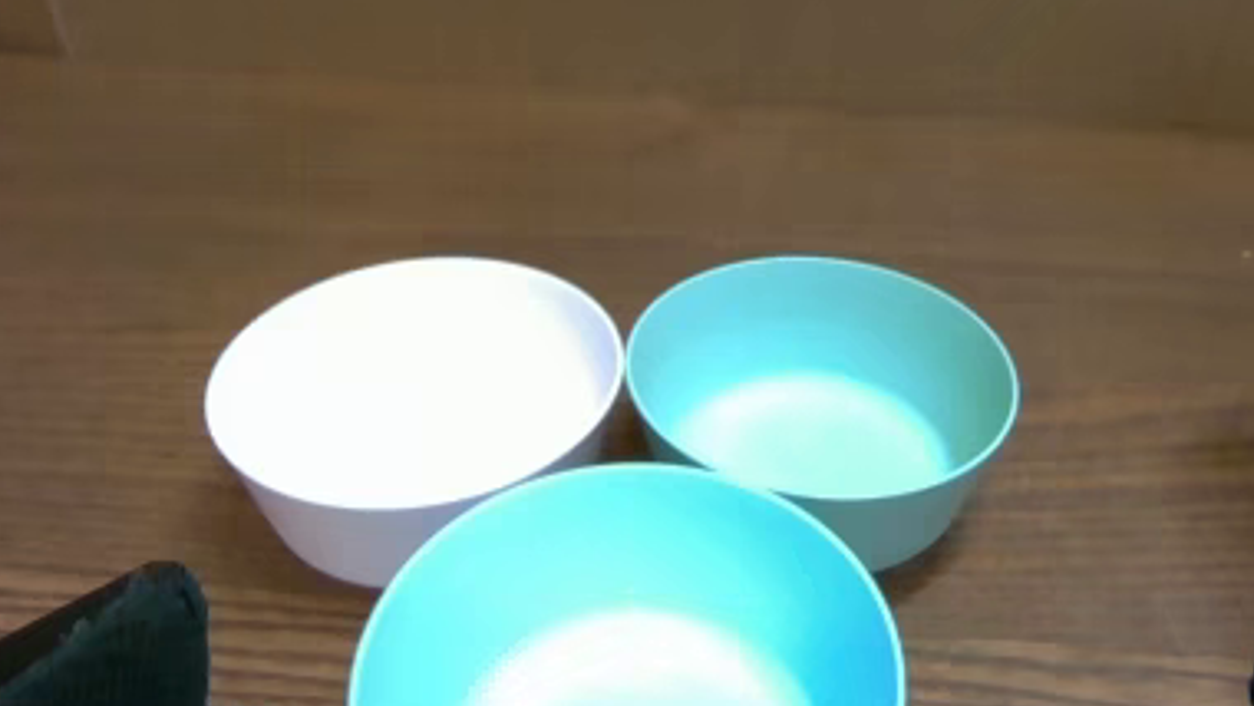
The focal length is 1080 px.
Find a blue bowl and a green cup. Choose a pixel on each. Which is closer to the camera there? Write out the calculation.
Blue bowl: pixel (625, 671), depth ≈ 27.8 cm
Green cup: pixel (823, 381), depth ≈ 38.6 cm
Comparison: 27.8 < 38.6
Answer: blue bowl
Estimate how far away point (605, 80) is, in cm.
62.2
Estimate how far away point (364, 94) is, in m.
0.610
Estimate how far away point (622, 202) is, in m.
0.513
